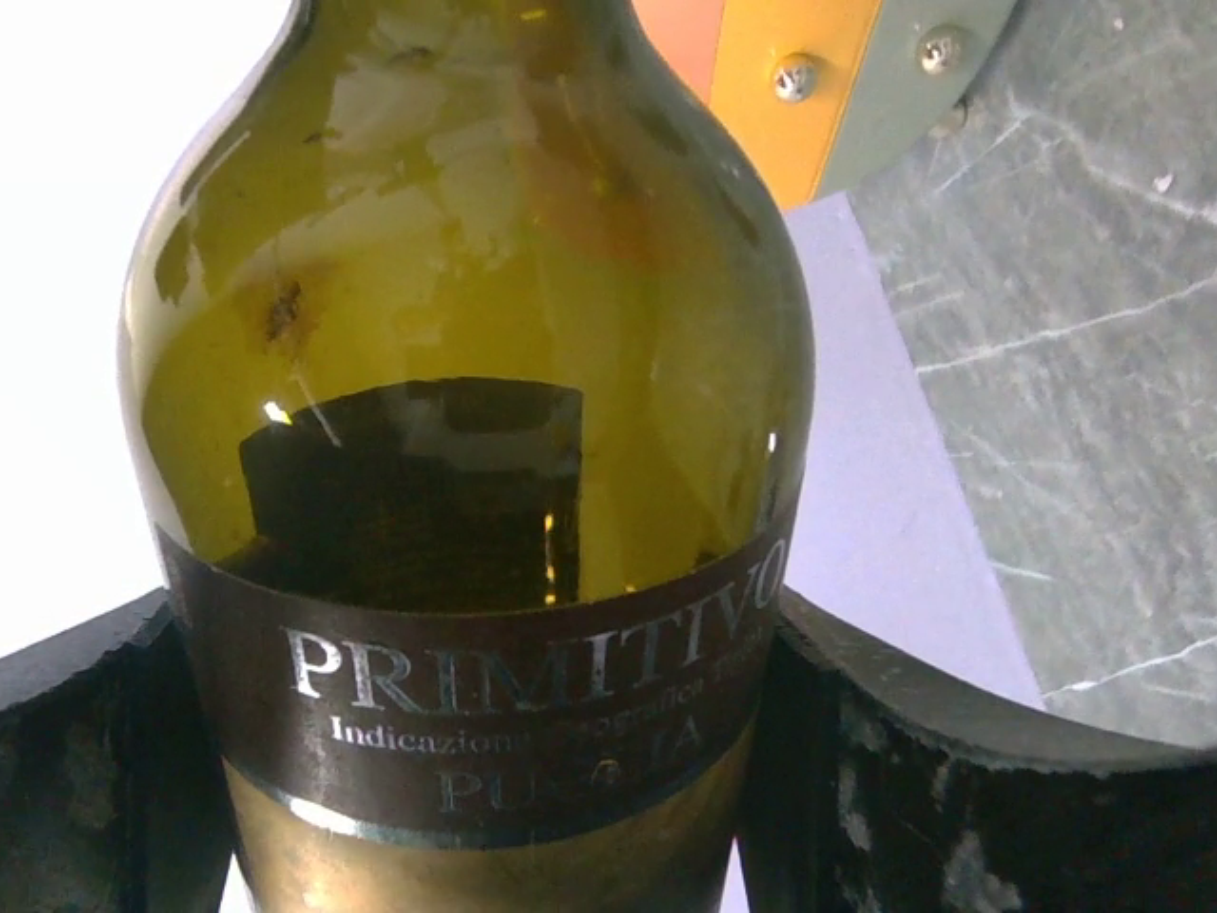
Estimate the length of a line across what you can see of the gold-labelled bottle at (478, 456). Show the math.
Real size ~ 6.2 cm
Edge pixels: (134, 456), (801, 456)
Size in pixels = 801 - 134 = 667 px
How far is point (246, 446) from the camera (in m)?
0.065
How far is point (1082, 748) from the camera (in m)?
0.062
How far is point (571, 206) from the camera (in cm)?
6.3
